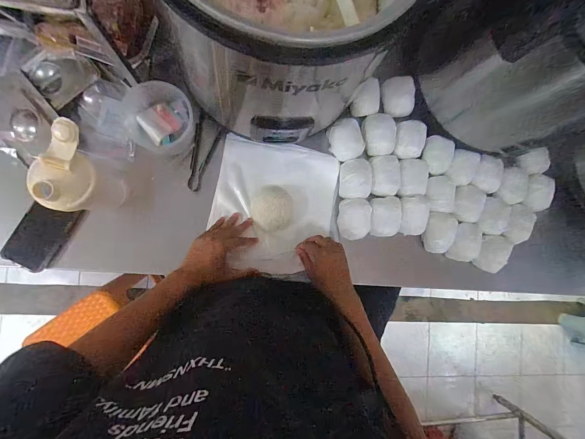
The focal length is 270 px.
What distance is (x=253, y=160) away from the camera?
0.587m

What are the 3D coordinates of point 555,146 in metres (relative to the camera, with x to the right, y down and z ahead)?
(0.692, -0.191, 0.718)

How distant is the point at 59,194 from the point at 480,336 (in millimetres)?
1882

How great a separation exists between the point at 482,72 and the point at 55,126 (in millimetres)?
755

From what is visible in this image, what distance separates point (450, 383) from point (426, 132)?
146.3 cm

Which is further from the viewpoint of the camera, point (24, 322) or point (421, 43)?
point (24, 322)

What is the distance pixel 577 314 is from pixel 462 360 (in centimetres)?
64.7

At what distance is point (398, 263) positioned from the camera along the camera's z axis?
29.22 inches

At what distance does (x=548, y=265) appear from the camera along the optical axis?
0.854 metres

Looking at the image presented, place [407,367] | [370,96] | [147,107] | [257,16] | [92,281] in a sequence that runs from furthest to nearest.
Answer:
[407,367] → [92,281] → [370,96] → [147,107] → [257,16]

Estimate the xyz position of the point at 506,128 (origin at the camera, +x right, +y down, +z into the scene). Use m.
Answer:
(0.460, -0.195, 0.585)

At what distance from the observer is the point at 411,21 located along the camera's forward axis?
1.838 ft

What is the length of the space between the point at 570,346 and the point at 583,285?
1150mm

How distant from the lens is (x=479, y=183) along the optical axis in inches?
25.30

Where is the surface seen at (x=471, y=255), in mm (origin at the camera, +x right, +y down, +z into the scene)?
(423, 85, 643)

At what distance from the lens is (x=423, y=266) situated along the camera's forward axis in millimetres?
708

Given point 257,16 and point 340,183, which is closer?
point 257,16

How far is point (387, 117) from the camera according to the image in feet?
2.028

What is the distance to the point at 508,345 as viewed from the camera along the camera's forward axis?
4.985 feet

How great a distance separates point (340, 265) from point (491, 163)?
1.482 ft

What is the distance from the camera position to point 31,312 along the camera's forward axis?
137.0 cm

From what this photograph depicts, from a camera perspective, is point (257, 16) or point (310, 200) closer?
point (257, 16)

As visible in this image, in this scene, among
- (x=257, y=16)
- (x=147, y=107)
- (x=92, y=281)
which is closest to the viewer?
(x=257, y=16)
